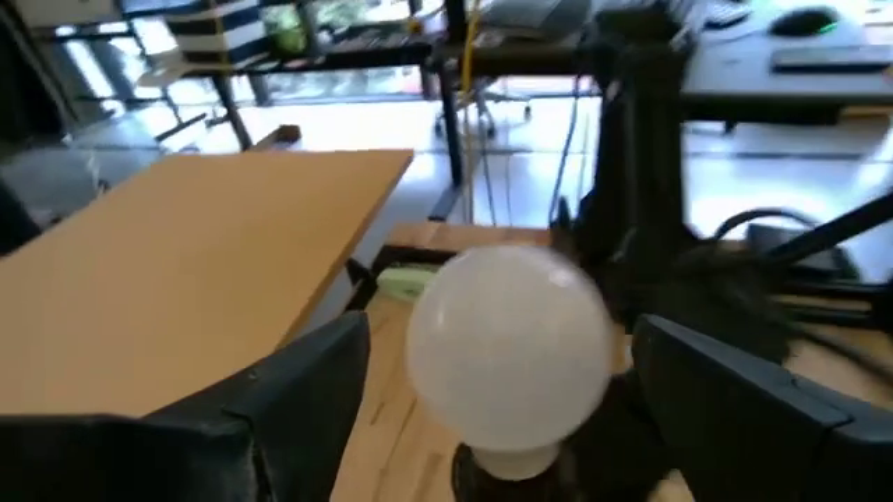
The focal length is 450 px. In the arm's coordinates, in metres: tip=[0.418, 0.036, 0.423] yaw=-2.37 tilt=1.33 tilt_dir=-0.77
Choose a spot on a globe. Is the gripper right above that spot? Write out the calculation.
Globe: pixel (509, 347)
Where the gripper would land: (503, 446)
Error right in the image ≈ 0.005 m
Error up in the image ≈ 0.014 m
Image right, in the arm's axes = (cos(yaw), sin(yaw)) = (cos(-2.37), sin(-2.37)) = (-0.717, -0.697)
Image up, in the arm's axes = (-sin(yaw), cos(yaw)) = (0.697, -0.717)
Move = error right * image right + error up * image up = 0.005 * (-0.717, -0.697) + 0.014 * (0.697, -0.717) = (0.006, -0.014) m
Target = tip + move = (0.418, 0.036) + (0.006, -0.014) = (0.424, 0.022) m
Distance to move = sqrt(0.006^2 + (-0.014)^2) = 0.015 m
Lined up (within 0.02 m)? 0.015 < 0.02, so yes
